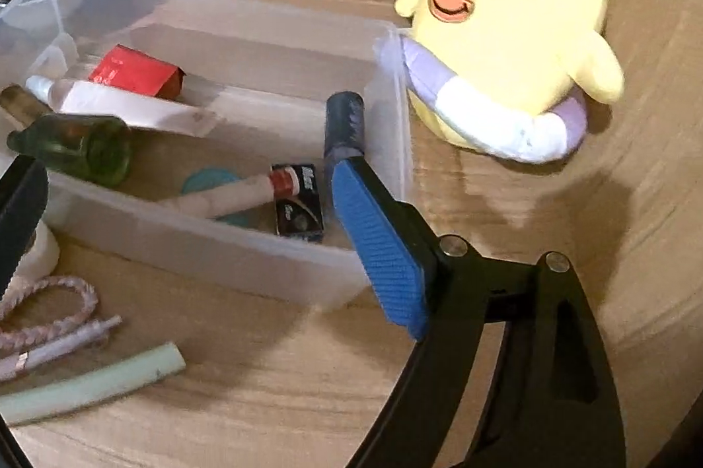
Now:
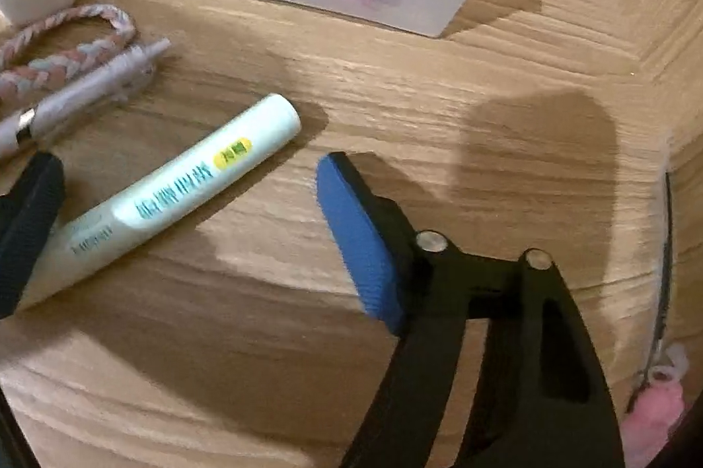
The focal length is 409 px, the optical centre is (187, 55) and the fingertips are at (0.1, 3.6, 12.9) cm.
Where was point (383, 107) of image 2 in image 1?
[275, 370]
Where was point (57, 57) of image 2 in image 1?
[40, 327]
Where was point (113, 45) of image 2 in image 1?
[79, 319]
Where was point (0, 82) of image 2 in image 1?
[3, 339]
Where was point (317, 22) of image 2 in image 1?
[238, 301]
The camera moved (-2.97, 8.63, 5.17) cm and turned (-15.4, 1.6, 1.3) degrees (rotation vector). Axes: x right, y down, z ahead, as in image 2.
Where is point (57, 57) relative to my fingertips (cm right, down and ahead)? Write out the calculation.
In image 1: (40, 327)
Lens distortion: too large to triangulate
Depth by eye: about 13.1 cm
Right of the camera: about -4.3 cm
Down from the camera: about 0.0 cm
From the fingertips = (right, down, depth) - fingertips = (-4.3, 0.0, 13.1) - (0.1, 3.6, 12.9) = (-4.4, -3.6, 0.2) cm
Is that point where the fingertips would close? no
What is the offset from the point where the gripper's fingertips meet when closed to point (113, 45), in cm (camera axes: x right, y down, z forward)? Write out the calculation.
In image 1: (79, 319)
Lens distortion: too large to triangulate
Depth by eye: about 14.2 cm
Right of the camera = (x - centre x) * depth / focal length = (113 - 187) * 14.2 / 409 = -2.6 cm
Down from the camera = (y - centre y) * depth / focal length = (45 - 55) * 14.2 / 409 = -0.3 cm
From the fingertips = (right, down, depth) - fingertips = (-2.6, -0.3, 14.2) - (0.1, 3.6, 12.9) = (-2.7, -3.9, 1.3) cm
Is that point where the fingertips would close? no
